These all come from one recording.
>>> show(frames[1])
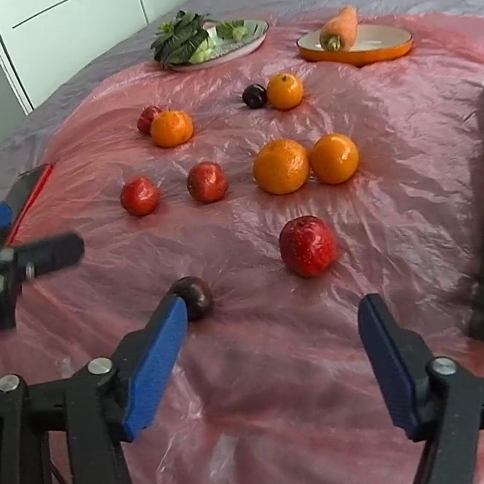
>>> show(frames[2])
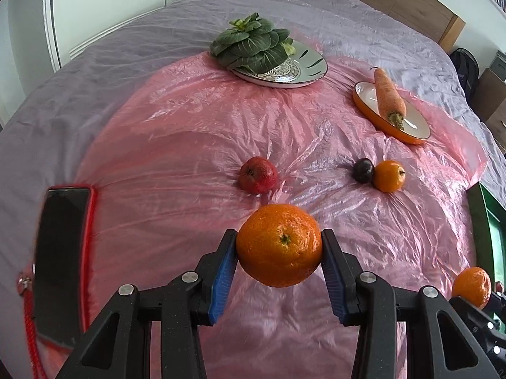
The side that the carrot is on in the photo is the right.
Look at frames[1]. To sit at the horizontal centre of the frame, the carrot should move left.
